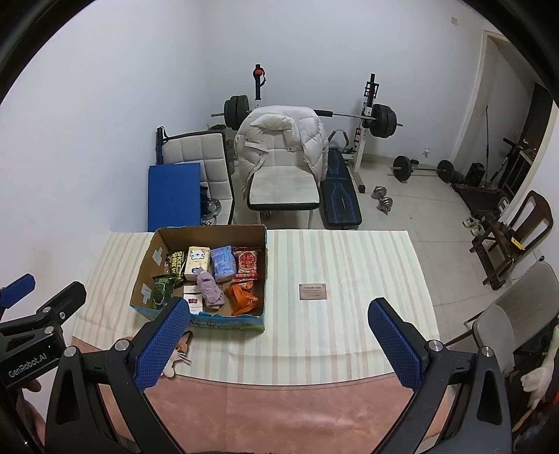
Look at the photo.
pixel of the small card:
(313, 291)
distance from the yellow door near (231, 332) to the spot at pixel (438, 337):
Not in view
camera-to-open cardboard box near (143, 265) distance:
20 inches
